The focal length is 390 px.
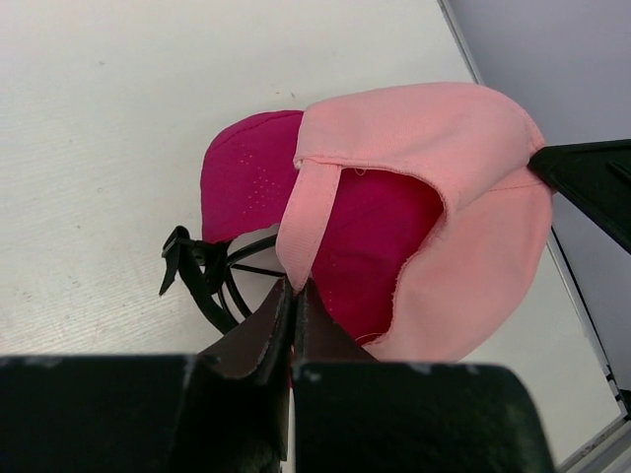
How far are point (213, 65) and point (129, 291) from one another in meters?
0.251

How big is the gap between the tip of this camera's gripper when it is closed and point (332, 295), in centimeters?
1.8

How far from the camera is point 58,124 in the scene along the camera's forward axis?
362mm

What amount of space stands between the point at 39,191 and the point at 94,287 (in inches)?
3.93

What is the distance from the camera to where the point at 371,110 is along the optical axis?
0.180 metres

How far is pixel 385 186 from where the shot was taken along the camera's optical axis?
0.558ft

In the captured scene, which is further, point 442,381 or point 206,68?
point 206,68

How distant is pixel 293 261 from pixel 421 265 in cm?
6.5

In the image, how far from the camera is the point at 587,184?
193mm

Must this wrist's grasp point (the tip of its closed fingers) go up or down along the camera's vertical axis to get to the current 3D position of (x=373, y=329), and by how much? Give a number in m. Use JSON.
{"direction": "down", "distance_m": 0.021}

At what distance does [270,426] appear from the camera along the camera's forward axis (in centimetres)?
5.9

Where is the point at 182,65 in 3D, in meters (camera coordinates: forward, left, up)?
(0.406, 0.138, 0.185)

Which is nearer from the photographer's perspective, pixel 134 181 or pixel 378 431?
pixel 378 431

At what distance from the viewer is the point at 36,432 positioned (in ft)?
0.097

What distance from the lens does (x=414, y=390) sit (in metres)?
0.031

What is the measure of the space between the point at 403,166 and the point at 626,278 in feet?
1.716

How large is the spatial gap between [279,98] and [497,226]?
1.024ft

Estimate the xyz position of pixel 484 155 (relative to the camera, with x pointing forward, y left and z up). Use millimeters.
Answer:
(175, -77, 39)

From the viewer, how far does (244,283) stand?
1.276 ft

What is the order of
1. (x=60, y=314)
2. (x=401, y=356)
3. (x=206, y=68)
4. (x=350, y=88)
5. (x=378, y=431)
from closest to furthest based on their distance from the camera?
(x=378, y=431) → (x=401, y=356) → (x=60, y=314) → (x=206, y=68) → (x=350, y=88)

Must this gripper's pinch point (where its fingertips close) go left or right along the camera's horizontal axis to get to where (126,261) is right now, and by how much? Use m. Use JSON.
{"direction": "left", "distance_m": 0.170}

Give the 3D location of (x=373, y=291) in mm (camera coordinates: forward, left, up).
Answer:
(166, -25, -21)

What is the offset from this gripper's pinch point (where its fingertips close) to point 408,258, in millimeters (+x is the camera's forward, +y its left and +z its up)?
(21, -47, 9)

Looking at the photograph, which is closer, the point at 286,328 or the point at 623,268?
the point at 286,328

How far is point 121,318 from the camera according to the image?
35.2 cm

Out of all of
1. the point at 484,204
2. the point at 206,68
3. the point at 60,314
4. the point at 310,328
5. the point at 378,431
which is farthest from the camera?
the point at 206,68

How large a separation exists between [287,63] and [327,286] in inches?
14.27
